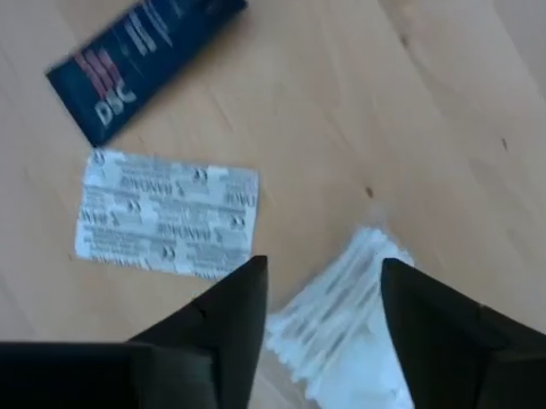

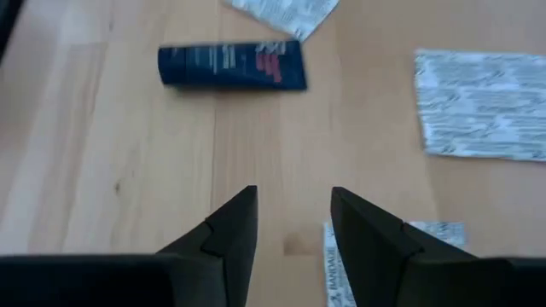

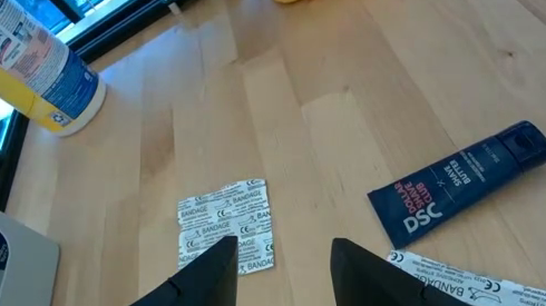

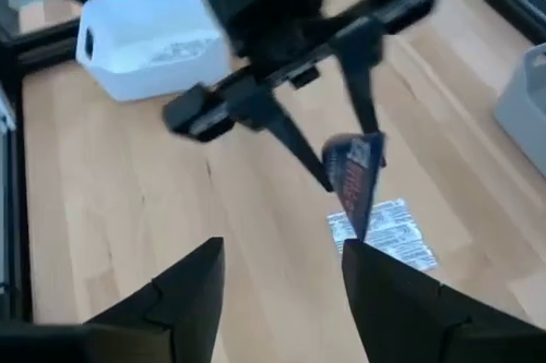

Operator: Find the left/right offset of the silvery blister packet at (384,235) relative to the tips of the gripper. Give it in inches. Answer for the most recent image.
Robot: 5 inches to the right
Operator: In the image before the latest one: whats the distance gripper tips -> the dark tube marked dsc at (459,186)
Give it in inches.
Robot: ~6 inches
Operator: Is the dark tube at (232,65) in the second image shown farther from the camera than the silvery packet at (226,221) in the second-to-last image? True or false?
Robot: False
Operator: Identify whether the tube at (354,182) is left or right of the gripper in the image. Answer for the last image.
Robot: Right
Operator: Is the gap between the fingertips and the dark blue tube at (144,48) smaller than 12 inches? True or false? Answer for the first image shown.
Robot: True
